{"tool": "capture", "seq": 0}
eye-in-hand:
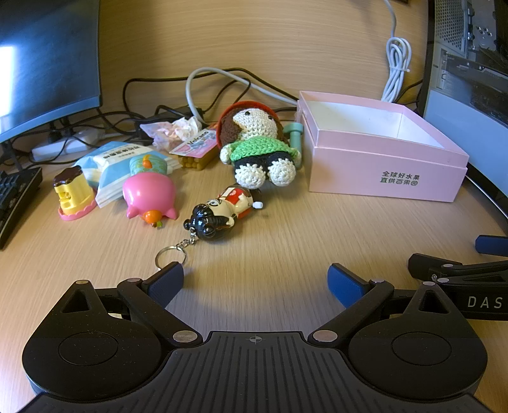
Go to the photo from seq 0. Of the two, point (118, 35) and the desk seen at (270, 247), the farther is point (118, 35).
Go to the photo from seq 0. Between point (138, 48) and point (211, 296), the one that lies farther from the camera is point (138, 48).
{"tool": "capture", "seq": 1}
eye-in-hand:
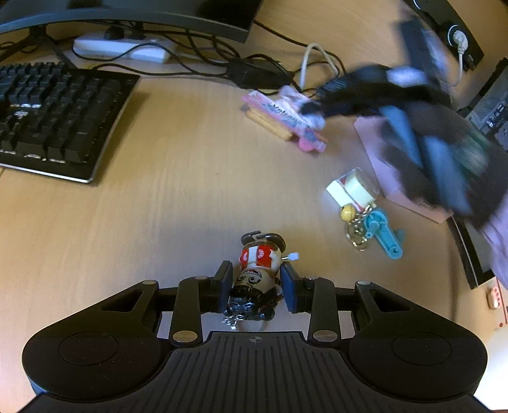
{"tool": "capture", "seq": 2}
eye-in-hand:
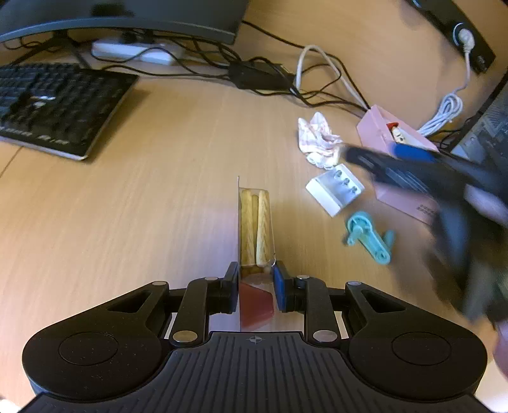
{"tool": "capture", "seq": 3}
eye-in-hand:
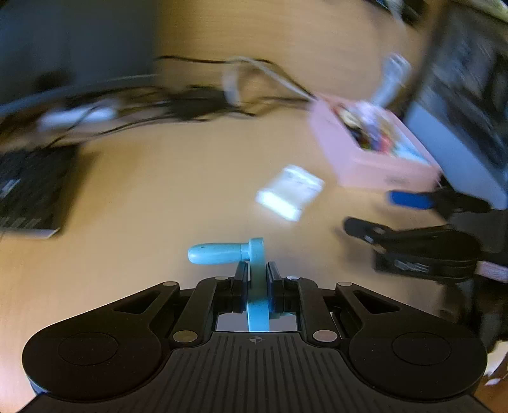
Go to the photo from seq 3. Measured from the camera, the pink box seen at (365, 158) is 301mm away.
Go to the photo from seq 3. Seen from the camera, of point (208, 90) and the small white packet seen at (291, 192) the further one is point (208, 90).
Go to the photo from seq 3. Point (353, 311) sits 70mm from the camera.
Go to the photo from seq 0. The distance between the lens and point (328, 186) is 235mm.
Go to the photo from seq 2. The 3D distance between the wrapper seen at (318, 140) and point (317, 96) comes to 227mm.
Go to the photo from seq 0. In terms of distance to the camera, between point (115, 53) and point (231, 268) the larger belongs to point (115, 53).
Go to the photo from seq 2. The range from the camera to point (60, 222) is 152mm.
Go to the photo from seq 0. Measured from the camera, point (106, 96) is 358mm away.
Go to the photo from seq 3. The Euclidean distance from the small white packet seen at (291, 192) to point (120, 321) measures 245mm.
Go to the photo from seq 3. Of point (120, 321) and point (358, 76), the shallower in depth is point (120, 321).
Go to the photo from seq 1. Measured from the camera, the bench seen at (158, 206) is 178mm away.
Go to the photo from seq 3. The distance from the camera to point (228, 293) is 97mm.
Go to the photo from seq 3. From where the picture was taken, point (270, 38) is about 370mm away.
